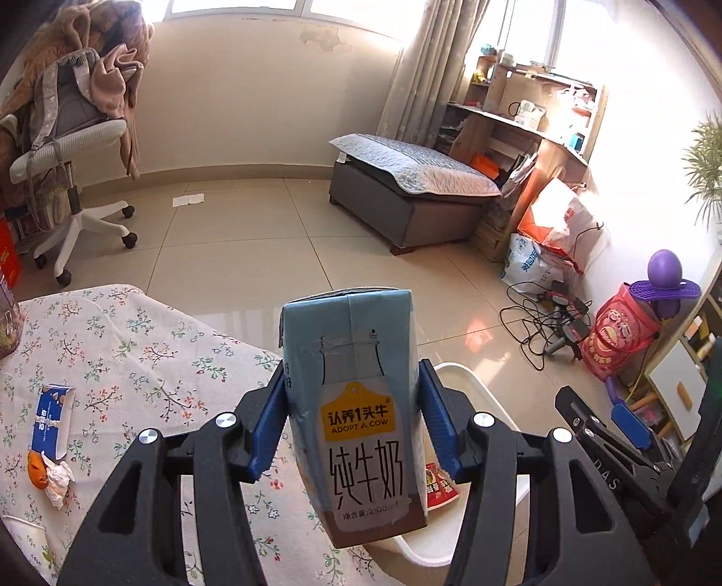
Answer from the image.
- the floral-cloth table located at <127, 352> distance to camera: 28 cm
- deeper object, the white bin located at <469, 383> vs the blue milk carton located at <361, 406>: the white bin
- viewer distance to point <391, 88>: 121 cm
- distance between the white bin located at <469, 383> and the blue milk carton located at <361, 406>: 33 cm
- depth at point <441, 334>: 82 cm
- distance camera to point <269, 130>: 137 cm
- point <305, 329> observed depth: 10 cm
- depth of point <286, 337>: 10 cm
